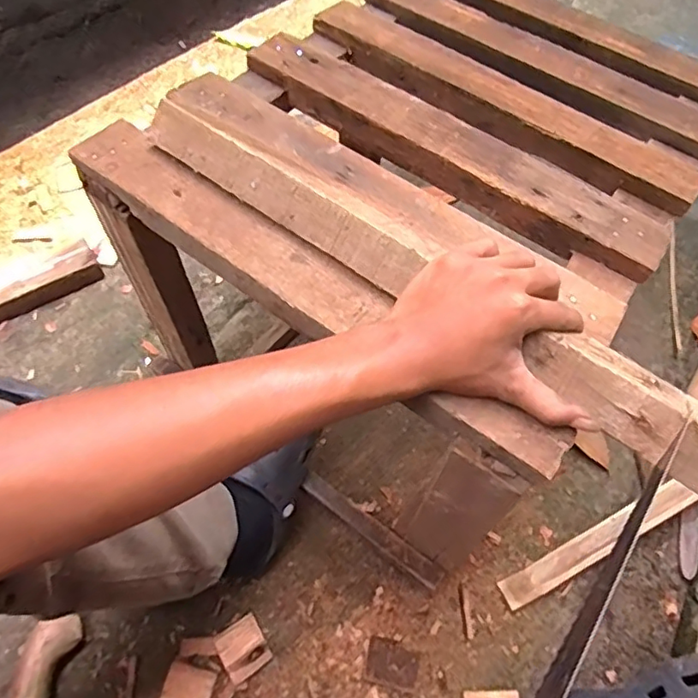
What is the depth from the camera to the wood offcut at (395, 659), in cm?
64.6
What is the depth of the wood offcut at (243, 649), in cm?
63.6
